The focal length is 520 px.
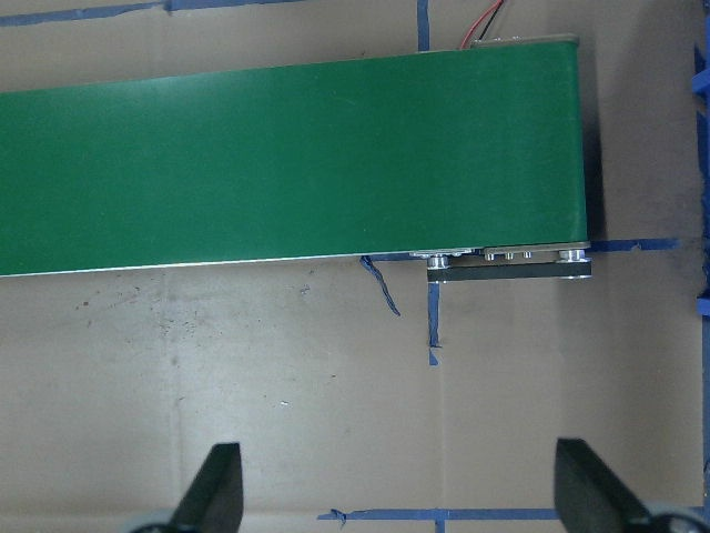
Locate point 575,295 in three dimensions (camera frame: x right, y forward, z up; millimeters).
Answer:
(193, 458, -26)

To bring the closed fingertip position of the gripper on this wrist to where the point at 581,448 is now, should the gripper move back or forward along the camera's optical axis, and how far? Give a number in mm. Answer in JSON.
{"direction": "back", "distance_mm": 23}

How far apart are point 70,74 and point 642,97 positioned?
522 mm

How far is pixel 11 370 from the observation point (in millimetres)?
499

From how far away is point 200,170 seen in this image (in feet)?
1.33

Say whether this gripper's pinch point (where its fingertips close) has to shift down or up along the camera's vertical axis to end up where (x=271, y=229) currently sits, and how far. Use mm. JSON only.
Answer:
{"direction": "up", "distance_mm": 87}

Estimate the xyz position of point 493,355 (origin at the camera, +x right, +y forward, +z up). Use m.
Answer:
(0.122, 0.465, -0.080)

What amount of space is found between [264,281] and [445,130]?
0.692ft

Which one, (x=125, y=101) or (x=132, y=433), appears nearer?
(x=125, y=101)

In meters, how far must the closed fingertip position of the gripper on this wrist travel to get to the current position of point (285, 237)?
0.26

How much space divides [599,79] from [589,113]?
31mm

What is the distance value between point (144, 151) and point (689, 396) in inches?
19.94

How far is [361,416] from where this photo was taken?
475 mm

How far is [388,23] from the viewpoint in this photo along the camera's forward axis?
0.46 m

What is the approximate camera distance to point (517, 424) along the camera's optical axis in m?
0.47

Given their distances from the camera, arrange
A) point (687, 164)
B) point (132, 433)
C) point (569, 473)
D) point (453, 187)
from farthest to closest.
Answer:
point (132, 433) → point (687, 164) → point (453, 187) → point (569, 473)

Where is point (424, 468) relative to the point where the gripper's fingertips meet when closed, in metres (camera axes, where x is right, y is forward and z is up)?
(0.050, 0.312, -0.127)

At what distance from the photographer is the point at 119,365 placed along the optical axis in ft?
1.61

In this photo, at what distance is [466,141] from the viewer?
1.281 ft

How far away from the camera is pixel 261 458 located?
1.586ft

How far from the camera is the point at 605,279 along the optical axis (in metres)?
0.46

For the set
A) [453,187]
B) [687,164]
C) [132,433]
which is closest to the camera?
[453,187]

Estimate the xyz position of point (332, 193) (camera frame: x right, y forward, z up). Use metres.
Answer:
(-0.019, 0.398, 0.056)

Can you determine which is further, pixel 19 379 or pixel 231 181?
pixel 19 379

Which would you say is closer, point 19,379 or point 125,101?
point 125,101

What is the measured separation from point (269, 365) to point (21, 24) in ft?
1.31

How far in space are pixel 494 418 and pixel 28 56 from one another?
0.55 m
